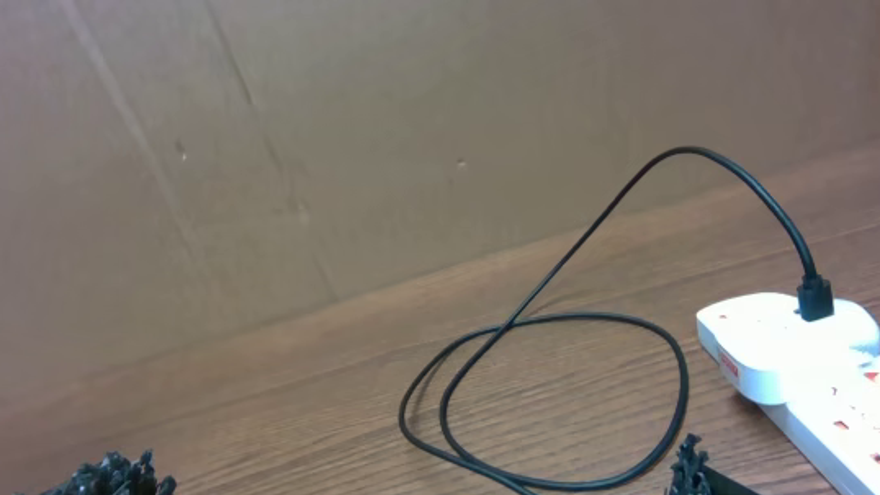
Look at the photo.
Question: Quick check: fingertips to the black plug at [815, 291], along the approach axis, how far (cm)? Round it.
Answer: 17 cm

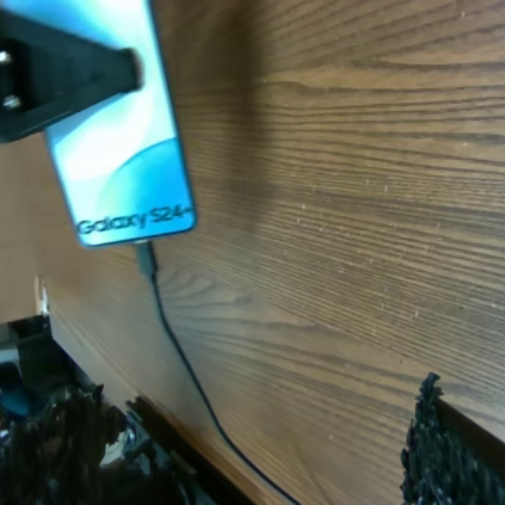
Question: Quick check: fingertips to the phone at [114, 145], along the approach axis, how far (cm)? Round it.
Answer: 18 cm

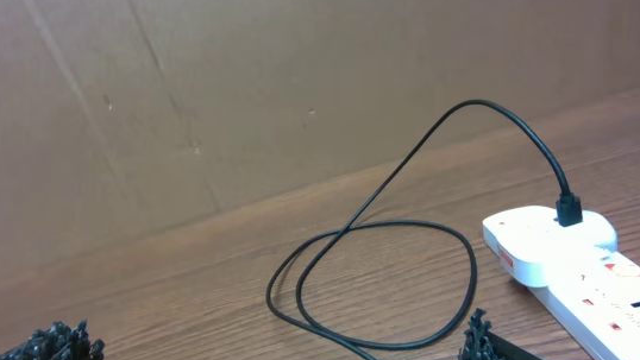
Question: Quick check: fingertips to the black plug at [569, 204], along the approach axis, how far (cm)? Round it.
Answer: 17 cm

